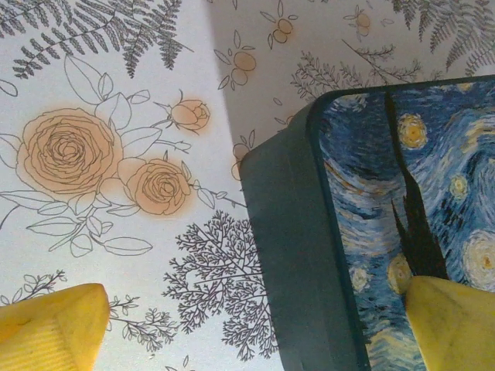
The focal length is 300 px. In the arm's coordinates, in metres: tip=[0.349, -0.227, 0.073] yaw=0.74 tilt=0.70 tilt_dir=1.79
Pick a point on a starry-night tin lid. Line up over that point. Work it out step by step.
Starry-night tin lid: pixel (445, 121)
Spot straight below the gripper: (210, 272)
Offset right in the image ≈ 0.066 m
Offset up in the image ≈ 0.058 m
Image right, in the arm's axes = (cos(yaw), sin(yaw)) = (cos(0.74), sin(0.74)) = (0.738, 0.674)
Image up, in the arm's axes = (-sin(yaw), cos(yaw)) = (-0.674, 0.738)
Move = offset right × image right + offset up × image up = 0.066 × (0.738, 0.674) + 0.058 × (-0.674, 0.738) = (0.010, 0.087) m
Target = tip + move = (0.349, -0.227) + (0.010, 0.087) = (0.359, -0.140) m
Distance to move = √(0.010² + 0.087²) = 0.088 m
Lined up to begin with (within 0.02 m)? 0.088 ≥ 0.02, so no
